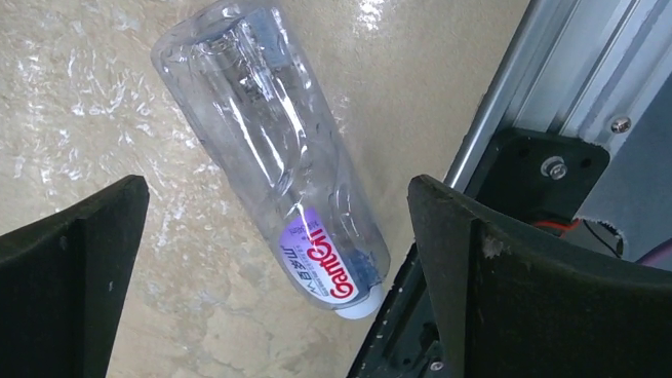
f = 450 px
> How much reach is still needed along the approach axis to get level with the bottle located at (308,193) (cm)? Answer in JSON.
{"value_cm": 2.2}
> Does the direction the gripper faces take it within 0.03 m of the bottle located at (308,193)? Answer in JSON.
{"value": false}
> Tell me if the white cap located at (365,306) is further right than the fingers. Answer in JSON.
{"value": true}
